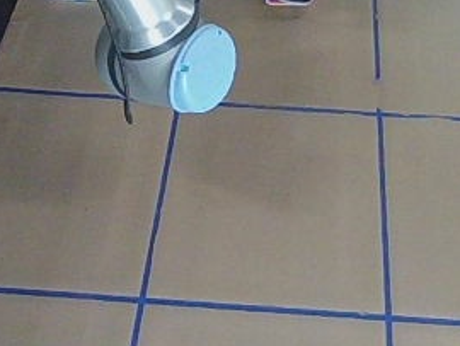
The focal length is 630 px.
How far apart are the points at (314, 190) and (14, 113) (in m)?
0.605
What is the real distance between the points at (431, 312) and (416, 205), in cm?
19.3
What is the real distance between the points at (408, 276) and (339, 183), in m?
0.205
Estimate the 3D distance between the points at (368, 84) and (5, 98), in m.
0.732
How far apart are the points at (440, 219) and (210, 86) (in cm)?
52.5
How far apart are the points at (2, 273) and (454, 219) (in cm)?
77.9
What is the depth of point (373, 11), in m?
1.402
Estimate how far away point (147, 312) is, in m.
1.012
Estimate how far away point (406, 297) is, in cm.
102.7
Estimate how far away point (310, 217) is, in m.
1.113
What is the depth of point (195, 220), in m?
1.107
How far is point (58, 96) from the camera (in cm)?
126.3
